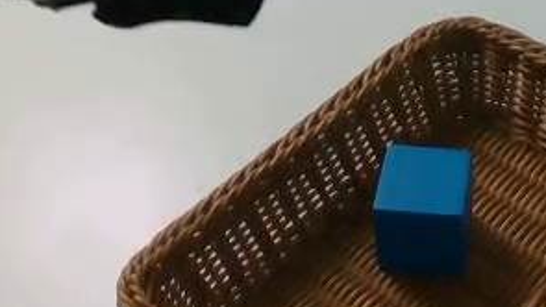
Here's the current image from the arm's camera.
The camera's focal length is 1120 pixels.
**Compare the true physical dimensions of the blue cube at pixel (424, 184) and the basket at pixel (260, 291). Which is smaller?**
The blue cube.

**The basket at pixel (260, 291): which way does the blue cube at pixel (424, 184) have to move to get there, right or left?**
Left.

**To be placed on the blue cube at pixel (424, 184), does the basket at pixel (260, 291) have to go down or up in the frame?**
Up.

